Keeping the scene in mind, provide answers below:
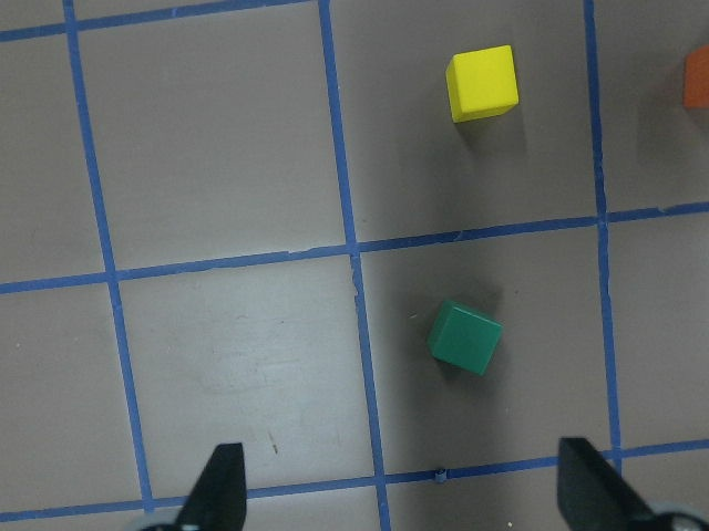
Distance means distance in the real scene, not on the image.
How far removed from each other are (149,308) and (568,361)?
0.415m

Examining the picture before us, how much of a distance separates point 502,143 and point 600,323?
0.656 feet

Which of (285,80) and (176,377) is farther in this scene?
(176,377)

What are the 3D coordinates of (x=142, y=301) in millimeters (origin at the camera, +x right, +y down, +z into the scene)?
(-211, 33, 504)

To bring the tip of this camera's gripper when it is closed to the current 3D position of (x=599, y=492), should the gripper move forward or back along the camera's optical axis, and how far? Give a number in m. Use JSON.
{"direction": "back", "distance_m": 0.042}

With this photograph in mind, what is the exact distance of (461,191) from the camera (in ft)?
1.603

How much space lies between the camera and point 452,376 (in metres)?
0.508

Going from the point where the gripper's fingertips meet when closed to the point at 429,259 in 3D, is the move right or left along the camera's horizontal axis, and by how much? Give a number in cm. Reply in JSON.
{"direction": "right", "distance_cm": 5.7}

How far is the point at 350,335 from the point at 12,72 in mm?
407

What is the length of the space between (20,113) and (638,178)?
59.0 centimetres

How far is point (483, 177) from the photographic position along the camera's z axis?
48.7cm

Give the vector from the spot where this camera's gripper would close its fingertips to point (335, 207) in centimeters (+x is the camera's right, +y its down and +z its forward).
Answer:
(-3.4, -11.5, 33.2)

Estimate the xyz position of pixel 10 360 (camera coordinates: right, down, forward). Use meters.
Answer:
(-0.347, 0.093, 0.512)

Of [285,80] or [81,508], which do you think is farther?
[81,508]

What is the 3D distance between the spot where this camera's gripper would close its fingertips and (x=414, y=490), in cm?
40.0

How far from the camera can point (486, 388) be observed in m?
0.508

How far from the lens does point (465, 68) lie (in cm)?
42.9

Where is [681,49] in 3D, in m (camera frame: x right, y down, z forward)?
(0.300, -0.203, 0.473)

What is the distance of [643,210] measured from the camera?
19.24 inches

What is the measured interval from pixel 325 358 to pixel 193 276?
152 millimetres

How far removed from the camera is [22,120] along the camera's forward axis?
487 mm

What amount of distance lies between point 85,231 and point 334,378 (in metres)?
0.281

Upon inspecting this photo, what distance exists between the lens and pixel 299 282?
50.0cm

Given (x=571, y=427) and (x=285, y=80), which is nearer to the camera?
(x=285, y=80)

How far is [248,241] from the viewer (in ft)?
1.629
